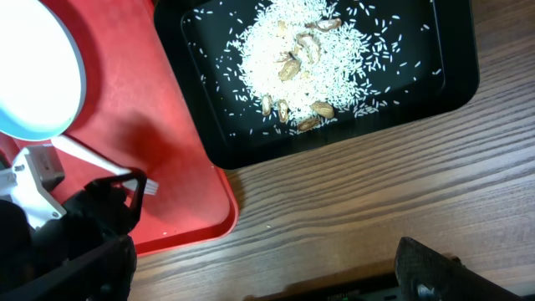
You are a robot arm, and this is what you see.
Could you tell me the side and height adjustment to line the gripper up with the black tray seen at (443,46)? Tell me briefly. Adjust 6.8 inches right and 2.1 inches up.
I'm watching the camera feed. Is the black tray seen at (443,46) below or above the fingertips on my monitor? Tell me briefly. The black tray seen at (443,46) appears above the fingertips in the image.
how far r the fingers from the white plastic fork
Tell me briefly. approx 15.1 inches
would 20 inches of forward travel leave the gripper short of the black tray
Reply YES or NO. NO.
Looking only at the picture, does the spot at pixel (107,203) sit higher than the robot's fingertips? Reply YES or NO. YES.
